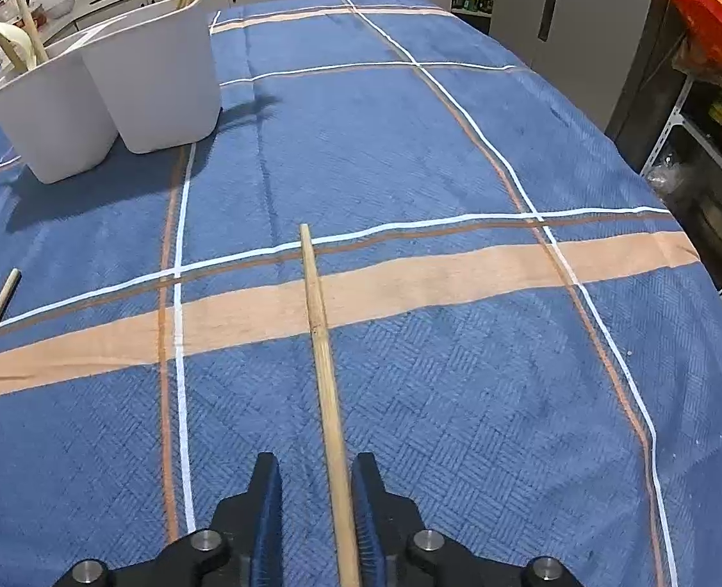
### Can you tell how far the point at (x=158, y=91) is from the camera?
19.1 cm.

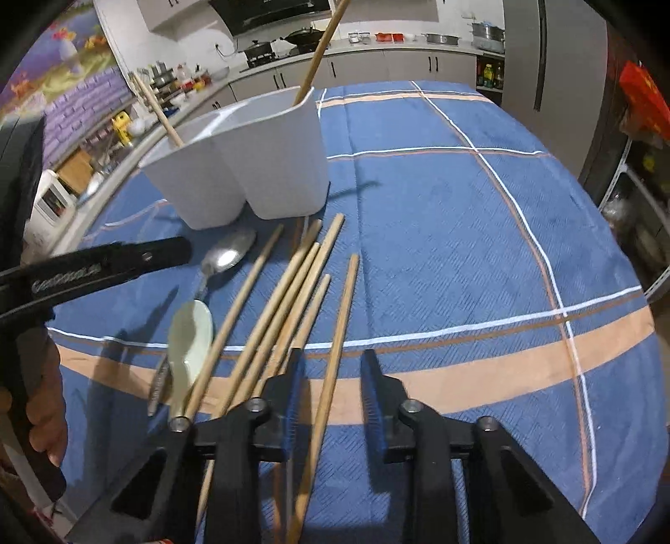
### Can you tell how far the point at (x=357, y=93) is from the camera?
37.6 cm.

